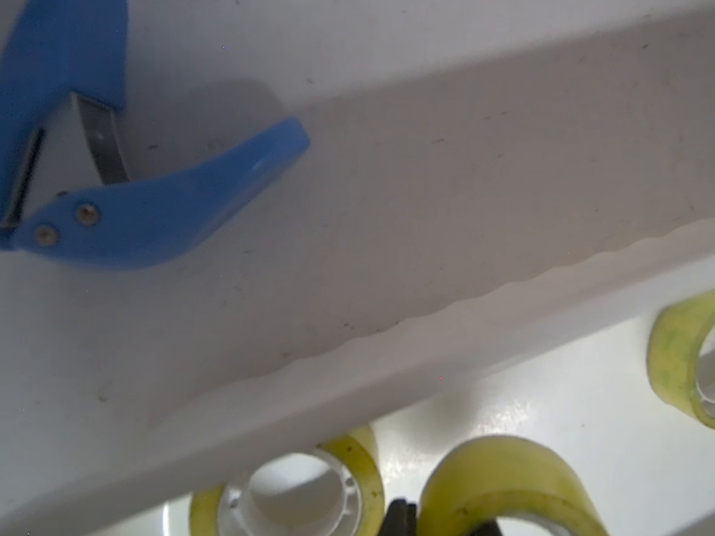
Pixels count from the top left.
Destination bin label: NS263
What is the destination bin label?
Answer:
The destination bin label is NS263.
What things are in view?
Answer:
A handheld tool with metal parts, three rolls of tape, and a pale surface with a raised edge are in view.
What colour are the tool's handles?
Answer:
Blue.
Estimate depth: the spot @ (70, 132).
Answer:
10.0 cm
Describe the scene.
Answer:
A blue handheld tool with metal parts lies on a pale, speckled surface at the upper left. Beyond a raised white edge, three yellowish rolls of tape sit along the lower part of the view, partly cut off by the edge or the frame.
